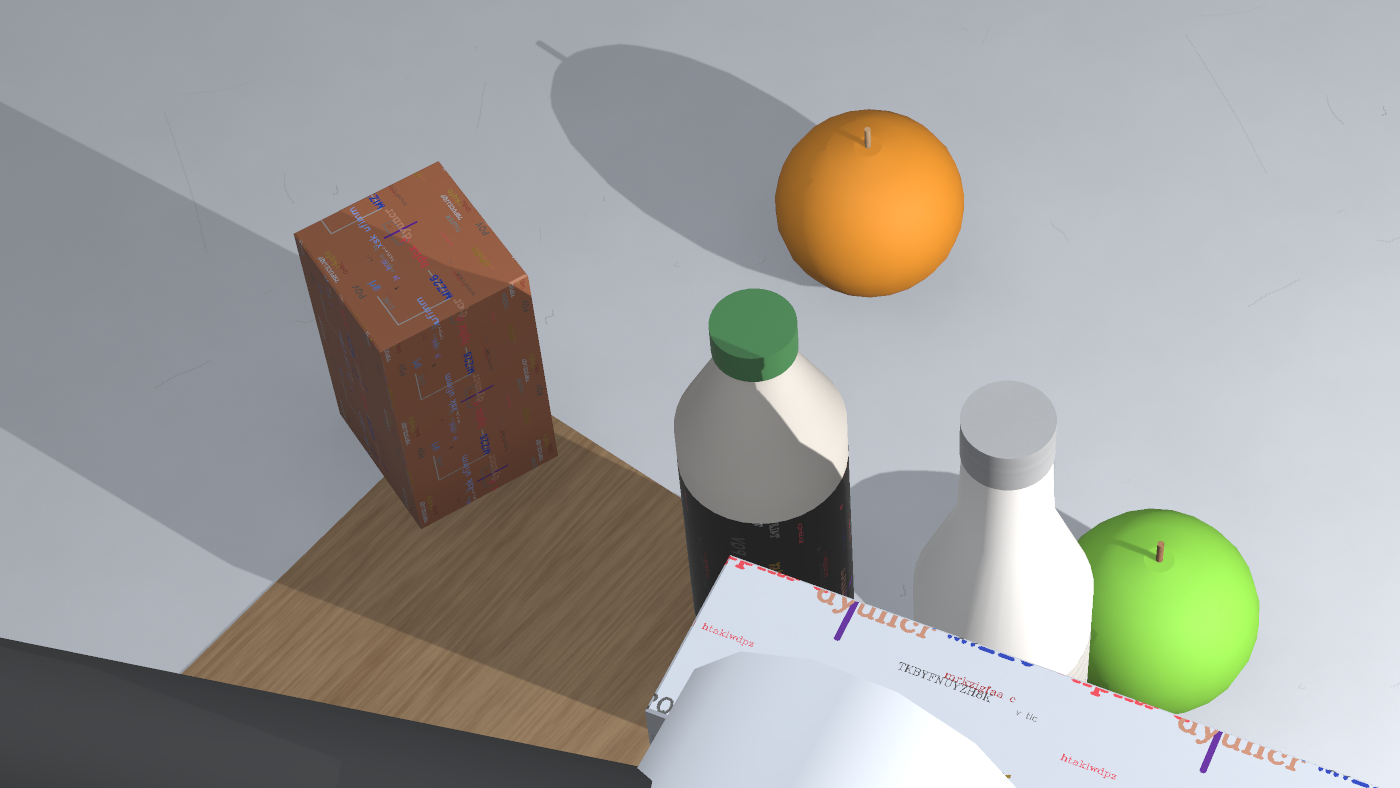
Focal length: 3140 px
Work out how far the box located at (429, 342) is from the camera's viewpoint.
116.1 cm
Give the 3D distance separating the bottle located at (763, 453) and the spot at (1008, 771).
29.3 cm
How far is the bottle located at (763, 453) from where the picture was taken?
107.8 cm
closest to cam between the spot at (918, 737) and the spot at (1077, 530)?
The spot at (918, 737)
